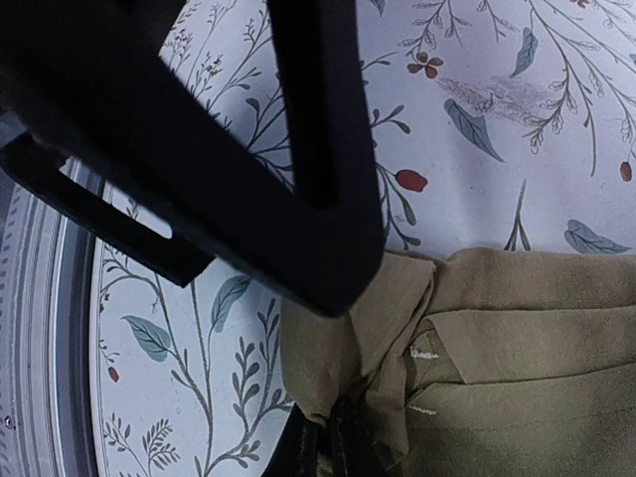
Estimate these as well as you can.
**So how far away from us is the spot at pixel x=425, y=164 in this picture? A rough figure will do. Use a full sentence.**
The spot at pixel x=425, y=164 appears at a camera distance of 112 mm.

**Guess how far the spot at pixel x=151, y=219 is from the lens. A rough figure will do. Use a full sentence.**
From the viewpoint of this photo, the spot at pixel x=151, y=219 is 146 mm away.

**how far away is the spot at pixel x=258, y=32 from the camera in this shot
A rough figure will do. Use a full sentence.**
From where the picture was taken, the spot at pixel x=258, y=32 is about 162 mm away.

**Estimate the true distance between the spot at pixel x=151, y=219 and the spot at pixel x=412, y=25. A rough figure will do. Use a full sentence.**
The Euclidean distance from the spot at pixel x=151, y=219 to the spot at pixel x=412, y=25 measures 152 mm.

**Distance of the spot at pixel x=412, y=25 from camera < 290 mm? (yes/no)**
yes

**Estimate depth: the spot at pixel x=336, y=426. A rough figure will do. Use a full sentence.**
In camera coordinates, the spot at pixel x=336, y=426 has a depth of 74 mm.

